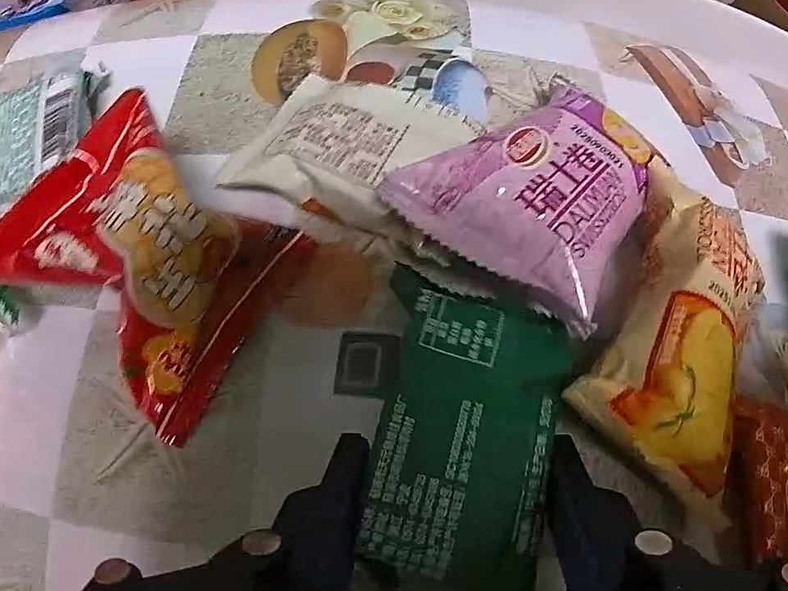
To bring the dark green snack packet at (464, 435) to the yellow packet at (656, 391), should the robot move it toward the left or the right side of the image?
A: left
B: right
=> B
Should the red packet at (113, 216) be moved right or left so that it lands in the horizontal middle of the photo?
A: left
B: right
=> B
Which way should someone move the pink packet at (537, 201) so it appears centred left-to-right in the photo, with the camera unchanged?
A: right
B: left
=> B
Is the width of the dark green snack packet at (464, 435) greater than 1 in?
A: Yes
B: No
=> A
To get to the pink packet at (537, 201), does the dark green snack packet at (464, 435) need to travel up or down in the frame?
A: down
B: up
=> B
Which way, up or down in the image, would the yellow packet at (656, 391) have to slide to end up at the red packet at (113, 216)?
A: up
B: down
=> A
